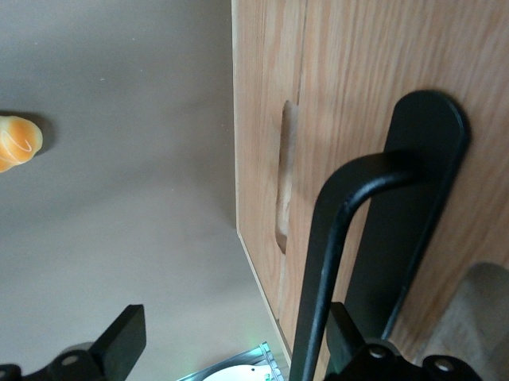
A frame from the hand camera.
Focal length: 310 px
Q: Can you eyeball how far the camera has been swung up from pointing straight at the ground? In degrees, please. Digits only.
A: 36
